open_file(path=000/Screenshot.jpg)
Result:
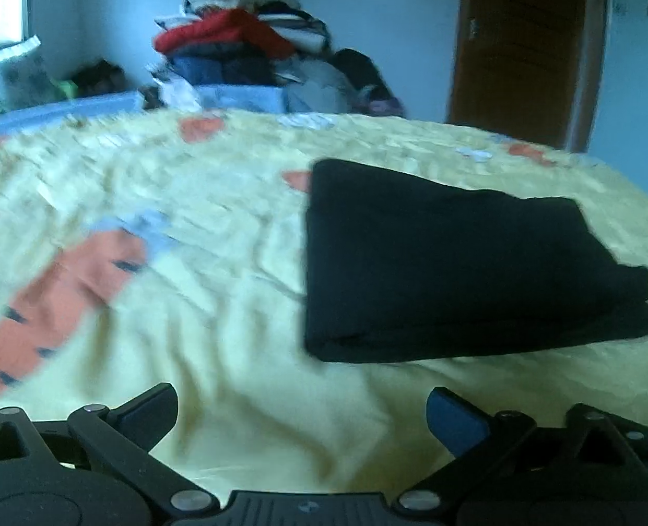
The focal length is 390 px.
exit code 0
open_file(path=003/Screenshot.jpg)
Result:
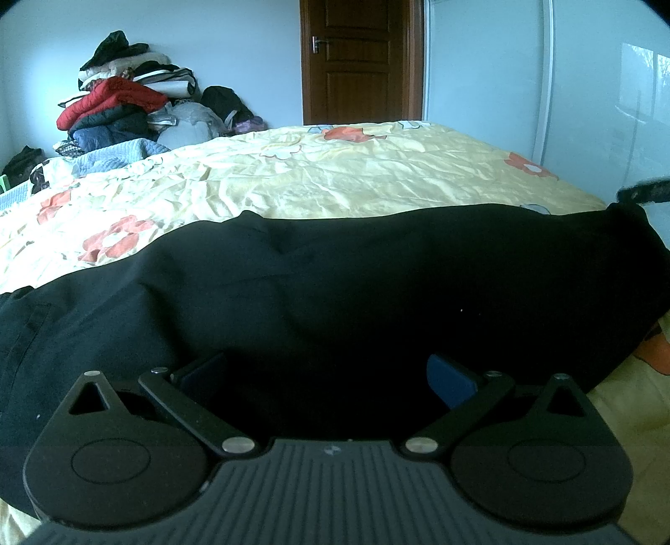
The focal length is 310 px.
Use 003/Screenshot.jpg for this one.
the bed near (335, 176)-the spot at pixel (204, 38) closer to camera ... bed near (335, 176)
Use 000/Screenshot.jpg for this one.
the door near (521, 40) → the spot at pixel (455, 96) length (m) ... 0.628
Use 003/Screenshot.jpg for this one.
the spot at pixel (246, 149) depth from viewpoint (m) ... 0.476
